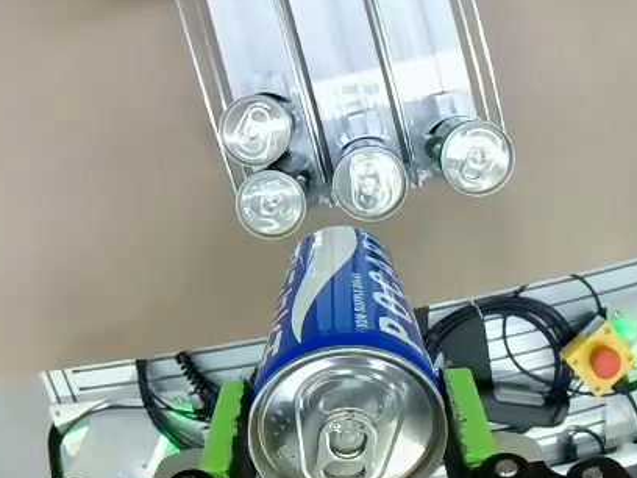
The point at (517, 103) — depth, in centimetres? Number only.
49.9
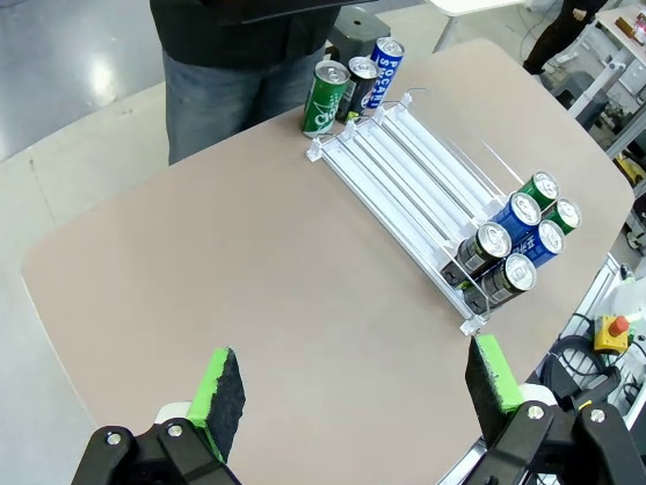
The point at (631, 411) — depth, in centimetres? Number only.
71.8
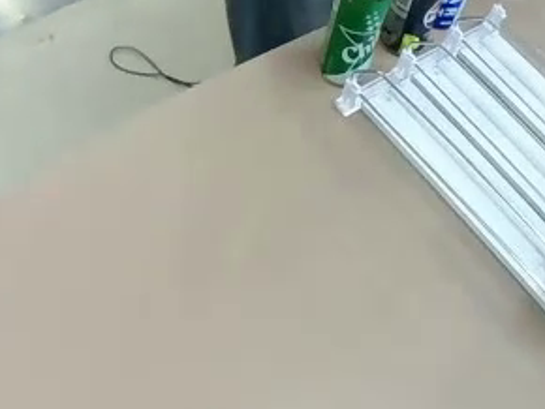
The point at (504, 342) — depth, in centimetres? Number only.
56.9
